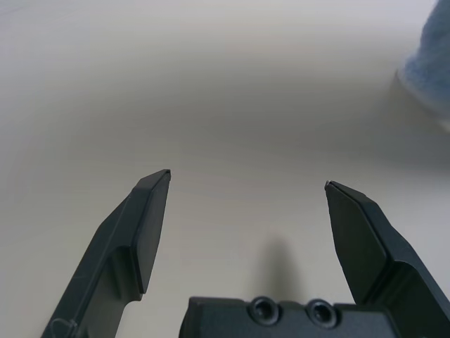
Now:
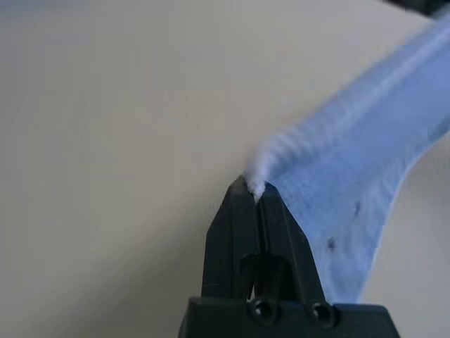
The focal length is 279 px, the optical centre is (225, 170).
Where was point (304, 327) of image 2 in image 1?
on the gripper
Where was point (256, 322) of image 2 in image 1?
on the gripper
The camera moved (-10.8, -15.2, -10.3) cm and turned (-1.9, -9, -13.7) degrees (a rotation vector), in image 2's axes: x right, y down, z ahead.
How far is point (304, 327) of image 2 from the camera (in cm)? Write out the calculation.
In image 1: it moves with the camera, so can't triangulate
Depth by eye ≈ 5.9 cm
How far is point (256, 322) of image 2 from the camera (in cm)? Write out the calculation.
In image 1: it moves with the camera, so can't triangulate
Depth by eye ≈ 5.8 cm
